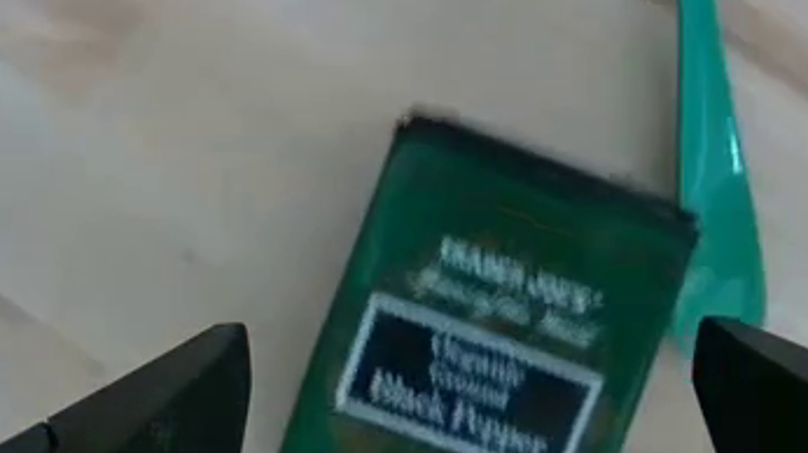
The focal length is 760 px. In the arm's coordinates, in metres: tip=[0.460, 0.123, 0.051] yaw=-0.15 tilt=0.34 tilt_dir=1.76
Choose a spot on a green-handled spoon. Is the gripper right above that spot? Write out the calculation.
Green-handled spoon: at (720, 286)
Where the gripper would land: (495, 335)
Error right in the image ≈ 0.047 m
Error up in the image ≈ 0.006 m
Image right, in the arm's axes = (cos(yaw), sin(yaw)) = (cos(-0.15), sin(-0.15)) = (0.989, -0.149)
Image up, in the arm's axes = (-sin(yaw), cos(yaw)) = (0.149, 0.989)
Move = error right · image right + error up · image up = 0.047 · (0.989, -0.149) + 0.006 · (0.149, 0.989) = (0.047, -0.001) m
Goal = tip + move = (0.460, 0.123) + (0.047, -0.001) = (0.507, 0.122) m
Distance to move = √(0.047² + (-0.001)²) = 0.047 m
Lined up (within 0.02 m)? 0.047 ≥ 0.02, so no
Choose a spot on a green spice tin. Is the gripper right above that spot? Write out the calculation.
Green spice tin: at (519, 260)
Where the gripper would land: (495, 335)
Error right in the image ≈ 0.004 m
Error up in the image ≈ 0.013 m
Image right, in the arm's axes = (cos(yaw), sin(yaw)) = (cos(-0.15), sin(-0.15)) = (0.989, -0.149)
Image up, in the arm's axes = (-sin(yaw), cos(yaw)) = (0.149, 0.989)
Move = error right · image right + error up · image up = 0.004 · (0.989, -0.149) + 0.013 · (0.149, 0.989) = (0.006, 0.012) m
Goal = tip + move = (0.460, 0.123) + (0.006, 0.012) = (0.466, 0.135) m
Distance to move = √(0.006² + 0.012²) = 0.013 m
Lined up (within 0.02 m)? 0.013 < 0.02, so yes
